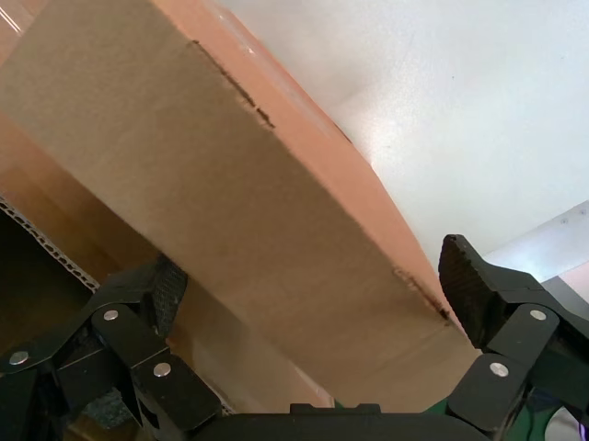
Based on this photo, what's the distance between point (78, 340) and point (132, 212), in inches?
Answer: 1.5in or so.
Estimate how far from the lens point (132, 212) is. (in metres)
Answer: Looks like 0.118m.
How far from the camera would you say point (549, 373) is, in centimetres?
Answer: Point (549, 373) sits about 10.3cm away.
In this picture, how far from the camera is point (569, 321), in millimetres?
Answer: Close to 105mm.
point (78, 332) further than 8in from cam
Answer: no
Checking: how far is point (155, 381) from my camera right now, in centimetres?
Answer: 8.2cm from the camera.
